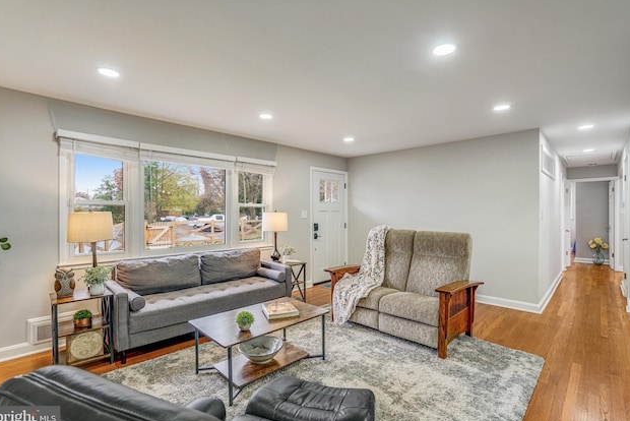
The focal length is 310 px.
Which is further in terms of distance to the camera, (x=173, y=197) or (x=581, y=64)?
(x=173, y=197)

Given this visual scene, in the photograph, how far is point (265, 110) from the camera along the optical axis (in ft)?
11.0

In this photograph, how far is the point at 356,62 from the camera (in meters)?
2.30

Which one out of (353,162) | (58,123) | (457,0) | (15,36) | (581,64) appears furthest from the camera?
(353,162)

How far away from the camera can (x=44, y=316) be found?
2.95 m

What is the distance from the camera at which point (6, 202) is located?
110 inches

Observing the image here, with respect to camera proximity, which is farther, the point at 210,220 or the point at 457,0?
the point at 210,220

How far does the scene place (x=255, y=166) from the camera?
183 inches

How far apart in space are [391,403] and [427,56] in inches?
95.9

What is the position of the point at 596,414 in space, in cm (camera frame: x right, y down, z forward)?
(186, 135, 205)

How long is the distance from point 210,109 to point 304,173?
231 centimetres

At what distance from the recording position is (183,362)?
2.72 metres

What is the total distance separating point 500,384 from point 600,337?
6.02ft

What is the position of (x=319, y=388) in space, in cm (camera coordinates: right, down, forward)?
(3, 99, 173)

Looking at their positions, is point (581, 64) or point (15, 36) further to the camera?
point (581, 64)

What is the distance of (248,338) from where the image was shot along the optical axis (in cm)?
220

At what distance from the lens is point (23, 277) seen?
2.87 meters

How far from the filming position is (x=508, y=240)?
430cm

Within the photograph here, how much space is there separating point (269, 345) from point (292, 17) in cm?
235

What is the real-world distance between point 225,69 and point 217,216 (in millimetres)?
2346

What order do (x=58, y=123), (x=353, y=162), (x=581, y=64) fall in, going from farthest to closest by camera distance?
(x=353, y=162), (x=58, y=123), (x=581, y=64)

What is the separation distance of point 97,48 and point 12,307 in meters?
2.46

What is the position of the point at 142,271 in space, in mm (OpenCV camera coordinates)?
(-1792, 629, 3229)
